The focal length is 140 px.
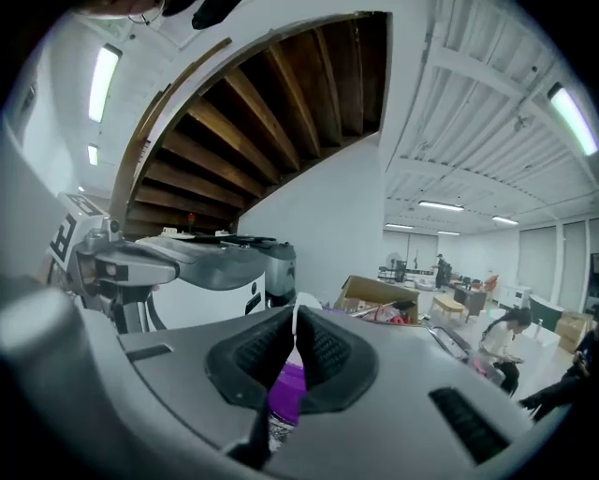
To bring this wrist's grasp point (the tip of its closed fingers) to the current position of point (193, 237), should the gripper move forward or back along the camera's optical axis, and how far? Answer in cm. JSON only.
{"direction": "forward", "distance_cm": 36.3}

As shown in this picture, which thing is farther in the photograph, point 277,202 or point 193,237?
point 277,202

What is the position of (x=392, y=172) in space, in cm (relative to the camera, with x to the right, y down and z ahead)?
(152.7, -107.9, 196.6)

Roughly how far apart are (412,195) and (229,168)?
363.7 cm

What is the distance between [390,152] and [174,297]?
2.264 m

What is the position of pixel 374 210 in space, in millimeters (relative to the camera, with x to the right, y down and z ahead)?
(837, -302, 1459)

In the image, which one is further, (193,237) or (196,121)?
(196,121)

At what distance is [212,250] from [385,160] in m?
2.197

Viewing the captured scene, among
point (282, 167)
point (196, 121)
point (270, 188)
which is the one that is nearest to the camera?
point (196, 121)

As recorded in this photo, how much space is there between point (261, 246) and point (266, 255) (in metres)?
0.079

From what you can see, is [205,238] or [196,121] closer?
[205,238]

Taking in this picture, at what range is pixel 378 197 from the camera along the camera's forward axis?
1440 millimetres

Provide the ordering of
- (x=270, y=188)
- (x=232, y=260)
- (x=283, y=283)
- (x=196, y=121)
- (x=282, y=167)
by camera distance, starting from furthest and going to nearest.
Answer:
(x=270, y=188), (x=282, y=167), (x=283, y=283), (x=196, y=121), (x=232, y=260)

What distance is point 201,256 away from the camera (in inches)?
15.59

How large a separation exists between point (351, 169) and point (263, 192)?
1.073 m

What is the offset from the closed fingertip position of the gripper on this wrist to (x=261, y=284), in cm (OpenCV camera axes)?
(-18.0, 17.6, 54.9)

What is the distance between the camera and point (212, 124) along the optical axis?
677mm

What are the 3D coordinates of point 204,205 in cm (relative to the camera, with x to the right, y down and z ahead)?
(-106.2, -35.2, 137.8)

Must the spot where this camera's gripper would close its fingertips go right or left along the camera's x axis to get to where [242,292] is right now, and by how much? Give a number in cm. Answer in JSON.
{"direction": "left", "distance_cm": 20.4}

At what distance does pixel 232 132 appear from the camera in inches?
32.96

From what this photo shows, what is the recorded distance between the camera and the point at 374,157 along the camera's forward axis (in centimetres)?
140.1

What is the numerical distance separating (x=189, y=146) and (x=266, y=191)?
3.213 feet

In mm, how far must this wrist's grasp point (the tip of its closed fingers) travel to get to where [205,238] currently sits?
549

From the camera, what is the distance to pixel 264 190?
1659 mm

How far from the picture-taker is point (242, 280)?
1.580ft

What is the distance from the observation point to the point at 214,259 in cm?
41.4

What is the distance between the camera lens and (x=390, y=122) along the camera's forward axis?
3.287 ft
